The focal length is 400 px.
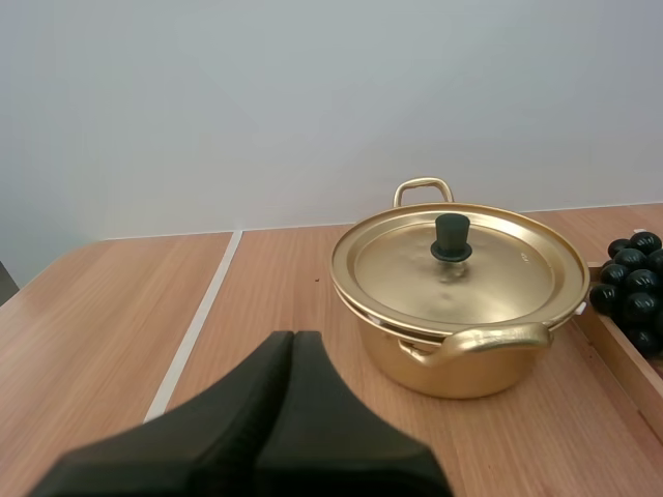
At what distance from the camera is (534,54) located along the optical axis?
0.400 meters

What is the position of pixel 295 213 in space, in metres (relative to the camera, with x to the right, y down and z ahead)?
(-0.053, -0.042, 0.499)

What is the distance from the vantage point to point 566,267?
0.863 ft

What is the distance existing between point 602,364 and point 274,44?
0.399m

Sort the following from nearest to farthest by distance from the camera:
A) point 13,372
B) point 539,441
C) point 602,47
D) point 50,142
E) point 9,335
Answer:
1. point 539,441
2. point 13,372
3. point 9,335
4. point 602,47
5. point 50,142

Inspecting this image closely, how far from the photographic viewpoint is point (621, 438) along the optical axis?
0.235 m

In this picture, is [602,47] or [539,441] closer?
[539,441]

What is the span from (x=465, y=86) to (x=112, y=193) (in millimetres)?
427

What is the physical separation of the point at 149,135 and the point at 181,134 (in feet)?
0.121

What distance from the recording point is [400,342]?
0.778 ft

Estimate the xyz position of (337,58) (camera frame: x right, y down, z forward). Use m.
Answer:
(-0.002, -0.192, 0.407)

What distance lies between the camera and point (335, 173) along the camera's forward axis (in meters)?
0.471

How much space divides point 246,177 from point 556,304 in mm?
358

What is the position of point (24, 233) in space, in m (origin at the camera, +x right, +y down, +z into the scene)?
(-0.410, -0.018, 0.519)

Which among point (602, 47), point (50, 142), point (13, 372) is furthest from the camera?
point (50, 142)

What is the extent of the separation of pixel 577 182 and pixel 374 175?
239mm

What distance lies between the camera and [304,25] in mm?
391

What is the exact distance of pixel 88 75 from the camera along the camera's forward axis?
1.369ft

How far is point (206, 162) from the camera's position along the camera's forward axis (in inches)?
18.35

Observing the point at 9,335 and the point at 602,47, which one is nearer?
the point at 9,335

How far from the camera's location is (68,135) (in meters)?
0.451

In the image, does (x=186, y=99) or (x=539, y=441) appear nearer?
(x=539, y=441)

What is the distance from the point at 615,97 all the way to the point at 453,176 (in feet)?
0.598
